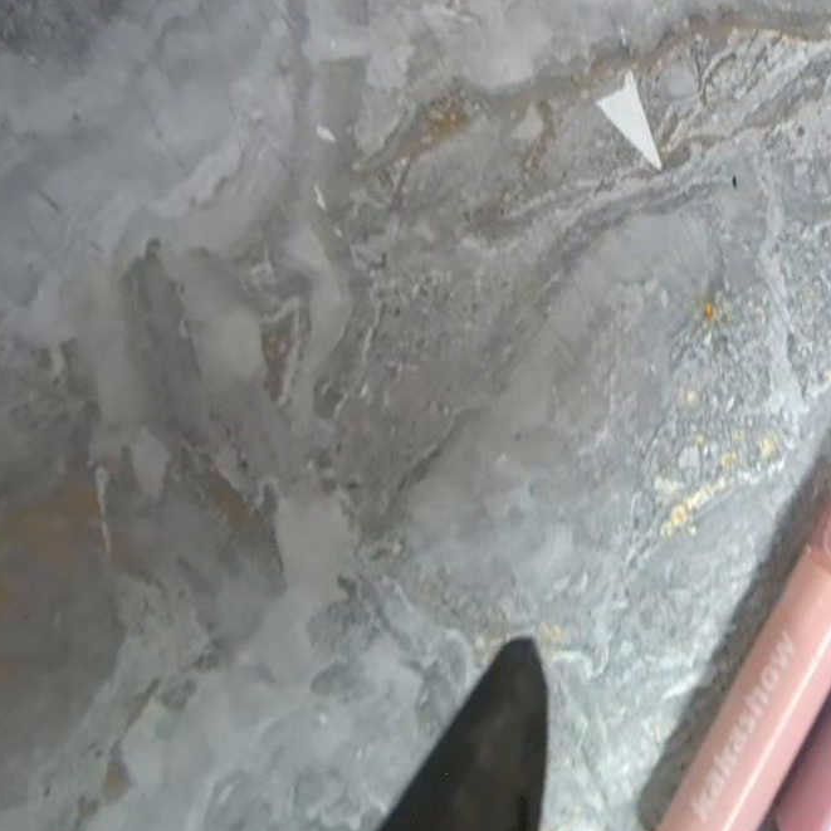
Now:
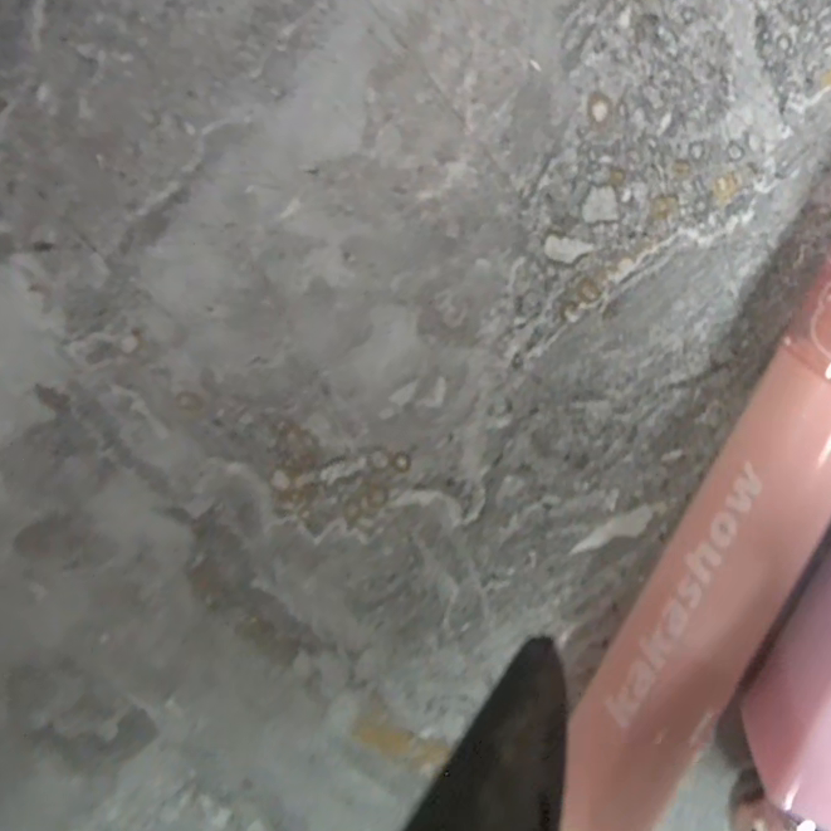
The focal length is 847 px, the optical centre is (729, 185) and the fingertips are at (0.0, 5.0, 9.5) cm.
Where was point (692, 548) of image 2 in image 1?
[748, 692]
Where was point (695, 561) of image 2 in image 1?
[751, 700]
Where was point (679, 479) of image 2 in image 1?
[735, 646]
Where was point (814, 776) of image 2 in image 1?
out of view
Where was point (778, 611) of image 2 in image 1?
[804, 739]
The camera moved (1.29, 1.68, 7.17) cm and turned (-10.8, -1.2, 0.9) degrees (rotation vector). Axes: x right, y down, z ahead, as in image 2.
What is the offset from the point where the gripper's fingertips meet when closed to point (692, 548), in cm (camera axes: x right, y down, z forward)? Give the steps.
Same point in image 1: (748, 692)
Lens distortion: small
With the camera's turn undone = (748, 692) rotated by (10.8, 1.2, -0.9) degrees = (769, 495)
Parallax in x = 769 − 692 = 77 px
Pixels from centre = 769 − 729 = 40 px
Depth = (focal length × move right − pixels from centre × move ahead) ÷ parallax = (847 × 1.29 − 40 × 7.17) ÷ 77 = (1092.63 − 286.8) ÷ 77 = 805.83 ÷ 77 = 10.5 cm
Right of the camera ≈ -0.5 cm
Down from the camera ≈ 4.2 cm
Offset = (right, down, depth) − fingertips = (-0.5, 4.2, 10.5) − (0.0, 5.0, 9.5) = (-0.5, -0.8, 1.0) cm
Would closing now pinch that exact spot? maybe
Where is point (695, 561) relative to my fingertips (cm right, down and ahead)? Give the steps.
Same point in image 1: (751, 700)
Lens distortion: small
With the camera's turn undone = (751, 700) rotated by (10.8, 1.2, -0.9) degrees = (772, 502)
Parallax in x = 772 − 695 = 77 px
Pixels from centre = 772 − 729 = 43 px
Depth = (focal length × move right − pixels from centre × move ahead) ÷ parallax = (847 × 1.29 − 43 × 7.17) ÷ 77 = (1092.63 − 308.31) ÷ 77 = 784.32 ÷ 77 = 10.2 cm
Right of the camera ≈ -0.4 cm
Down from the camera ≈ 4.2 cm
Offset = (right, down, depth) − fingertips = (-0.4, 4.2, 10.2) − (0.0, 5.0, 9.5) = (-0.4, -0.8, 0.7) cm
Would closing now pinch that exact spot? maybe
